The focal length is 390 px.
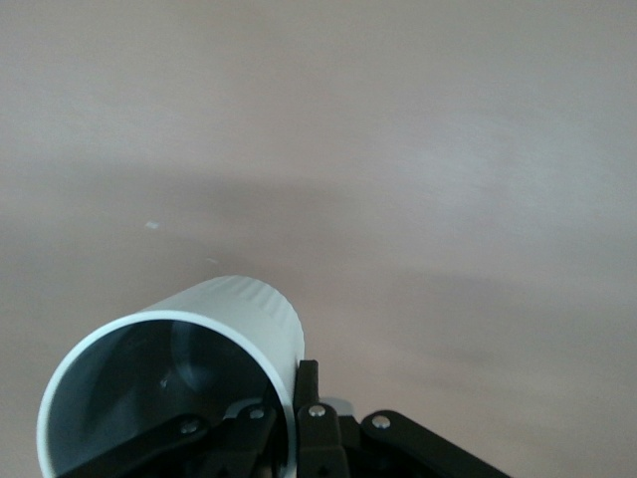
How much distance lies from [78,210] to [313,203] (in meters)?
0.23

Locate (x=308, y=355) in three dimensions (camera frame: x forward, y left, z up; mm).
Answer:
(379, 13, -113)

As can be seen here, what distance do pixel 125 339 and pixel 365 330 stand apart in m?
0.24

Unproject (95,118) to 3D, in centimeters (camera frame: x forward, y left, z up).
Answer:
(36.0, 21.3, 11.5)

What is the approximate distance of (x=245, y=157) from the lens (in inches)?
13.91

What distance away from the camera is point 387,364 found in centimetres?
37.3

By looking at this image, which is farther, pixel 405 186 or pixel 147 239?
pixel 147 239

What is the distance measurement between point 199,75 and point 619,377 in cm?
47.5

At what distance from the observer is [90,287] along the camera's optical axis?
0.39 metres

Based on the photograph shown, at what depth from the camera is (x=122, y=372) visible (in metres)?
0.17

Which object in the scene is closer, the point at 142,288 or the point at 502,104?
the point at 502,104

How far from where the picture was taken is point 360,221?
35.3 centimetres

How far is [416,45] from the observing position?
325mm

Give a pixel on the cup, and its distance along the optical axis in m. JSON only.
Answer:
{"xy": [199, 338], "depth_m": 0.204}

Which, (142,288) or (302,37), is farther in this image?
(142,288)

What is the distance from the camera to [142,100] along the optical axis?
353 millimetres

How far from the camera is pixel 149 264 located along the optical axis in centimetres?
37.8

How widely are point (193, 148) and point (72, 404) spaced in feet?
0.86
